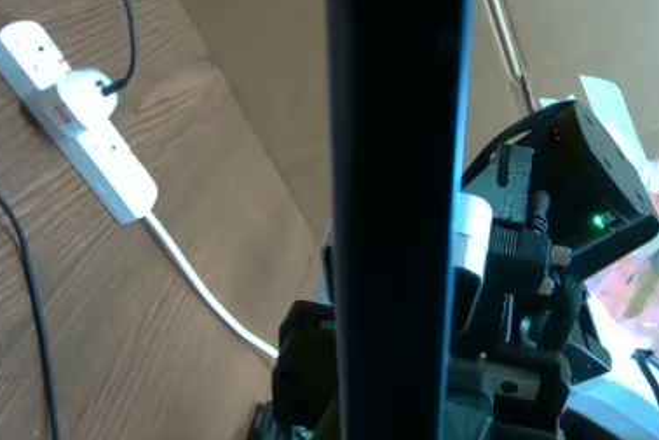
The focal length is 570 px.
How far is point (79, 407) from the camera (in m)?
0.466
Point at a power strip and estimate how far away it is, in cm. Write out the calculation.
Position in the image: (61, 95)
Opposite edges: (53, 138), (105, 97)
Size in the image = sqrt((105 - 53)^2 + (138 - 97)^2) = 66 px
True size ≈ 6.2 cm
Depth = focal length * true size / size in the image = 570 * 6.2 / 66 = 53.5 cm
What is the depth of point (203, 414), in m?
0.605
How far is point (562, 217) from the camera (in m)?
0.232
